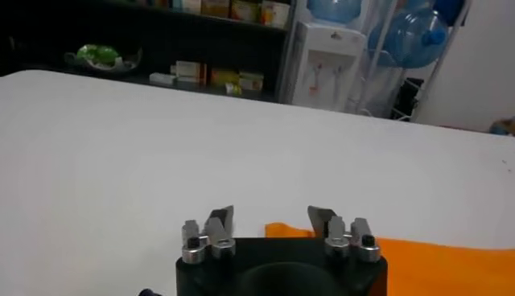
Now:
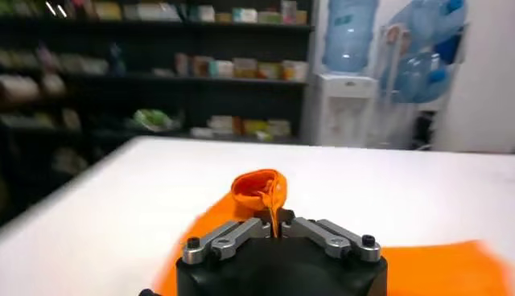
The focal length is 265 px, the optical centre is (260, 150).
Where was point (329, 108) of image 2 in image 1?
[309, 64]
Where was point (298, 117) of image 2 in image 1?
[275, 72]
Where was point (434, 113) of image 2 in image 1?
[421, 81]
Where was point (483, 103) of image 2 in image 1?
[471, 75]
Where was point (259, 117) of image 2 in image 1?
[230, 66]
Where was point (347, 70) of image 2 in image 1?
[334, 19]
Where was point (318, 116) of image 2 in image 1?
[295, 71]
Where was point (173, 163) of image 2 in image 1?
[58, 112]
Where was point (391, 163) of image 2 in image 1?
[373, 137]
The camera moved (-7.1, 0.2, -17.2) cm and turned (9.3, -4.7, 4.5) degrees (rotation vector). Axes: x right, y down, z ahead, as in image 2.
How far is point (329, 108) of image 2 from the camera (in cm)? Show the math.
Same point in image 1: (309, 64)
Lens distortion: small
Corrected for the turn = (309, 64) rotated by (-9.3, 4.7, -4.5) degrees = (324, 104)
Shift in x = 324 - 329 = -5 px, too small to triangulate
Depth by eye ~ 151.6 cm
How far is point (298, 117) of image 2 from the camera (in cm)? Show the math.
Same point in image 1: (275, 72)
Lens distortion: small
Corrected for the turn = (275, 72) rotated by (-9.3, 4.7, -4.5) degrees = (292, 115)
Shift in x = 292 - 298 = -6 px, too small to triangulate
Depth by eye ~ 188.8 cm
